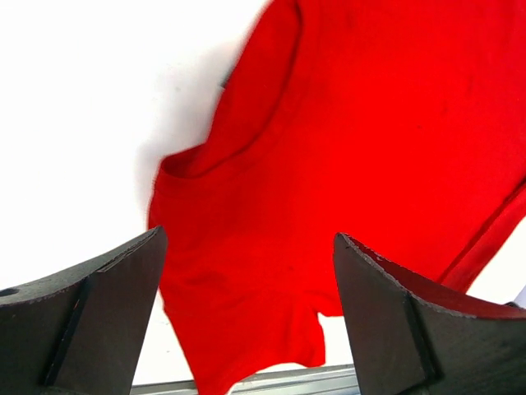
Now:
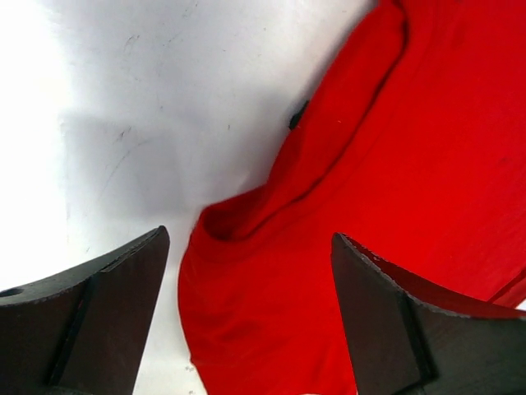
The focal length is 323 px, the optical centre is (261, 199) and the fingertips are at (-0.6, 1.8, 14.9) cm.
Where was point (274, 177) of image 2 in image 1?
[215, 128]
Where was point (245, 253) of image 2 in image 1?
[200, 199]
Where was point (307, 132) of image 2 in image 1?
[238, 91]
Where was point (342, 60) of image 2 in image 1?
[255, 34]
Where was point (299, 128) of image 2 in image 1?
[231, 88]
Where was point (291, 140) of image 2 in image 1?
[225, 98]
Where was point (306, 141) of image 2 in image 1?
[237, 98]
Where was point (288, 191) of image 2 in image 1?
[230, 142]
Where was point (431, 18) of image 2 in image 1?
[316, 2]
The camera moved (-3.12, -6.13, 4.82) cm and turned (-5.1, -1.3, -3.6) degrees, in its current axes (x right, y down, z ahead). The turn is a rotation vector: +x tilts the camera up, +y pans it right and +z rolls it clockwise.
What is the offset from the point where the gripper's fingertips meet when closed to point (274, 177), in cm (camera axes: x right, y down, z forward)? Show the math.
Match in image 1: (215, 128)
Lens distortion: small
With the camera's turn undone = (215, 128) rotated by (5.1, 1.3, 3.6) degrees = (227, 95)
Shift in y = 95 - 177 = -82 px
Pixels from centre = 95 - 199 = -104 px
Depth = (focal length × move down - pixels from centre × move ahead) / shift = (323 × (-6.13) - (-104) × 4.82) / (-82) = (-1979.99 - (-501.28)) / (-82) = -1478.71 / (-82) = 18.0 cm
Right of the camera = (x - centre x) × depth / focal length = (274 - 261) × 18.0 / 323 = 0.7 cm
Down from the camera = (y - centre y) × depth / focal length = (177 - 199) × 18.0 / 323 = -1.2 cm
From the fingertips = (right, down, depth) - fingertips = (0.7, -1.2, 18.0) - (-0.6, 1.8, 14.9) = (1.3, -3.0, 3.1) cm
Between the fingers? no
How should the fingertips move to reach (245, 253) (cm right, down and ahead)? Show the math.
Match in image 1: (200, 199)
Lens distortion: small
With the camera's turn undone = (200, 199) rotated by (5.1, 1.3, 3.6) degrees = (208, 167)
Shift in y = 167 - 253 = -86 px
Pixels from centre = 167 - 199 = -32 px
Depth = (focal length × move down - pixels from centre × move ahead) / shift = (323 × (-6.13) - (-32) × 4.82) / (-86) = (-1979.99 - (-154.24)) / (-86) = -1825.75 / (-86) = 21.2 cm
Right of the camera = (x - centre x) × depth / focal length = (245 - 261) × 21.2 / 323 = -1.1 cm
Down from the camera = (y - centre y) × depth / focal length = (253 - 199) × 21.2 / 323 = 3.5 cm
From the fingertips = (right, down, depth) - fingertips = (-1.1, 3.5, 21.2) - (-0.6, 1.8, 14.9) = (-0.5, 1.7, 6.3) cm
Between the fingers? no
